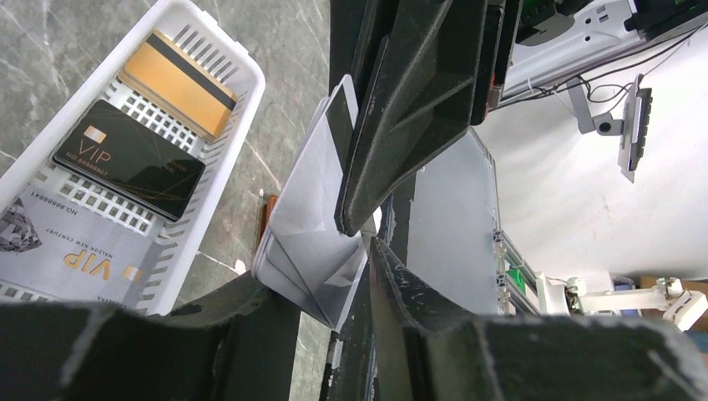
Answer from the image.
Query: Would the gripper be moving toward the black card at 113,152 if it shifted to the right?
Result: No.
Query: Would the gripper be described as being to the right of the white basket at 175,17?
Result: Yes.
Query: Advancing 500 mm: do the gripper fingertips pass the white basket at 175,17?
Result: Yes.
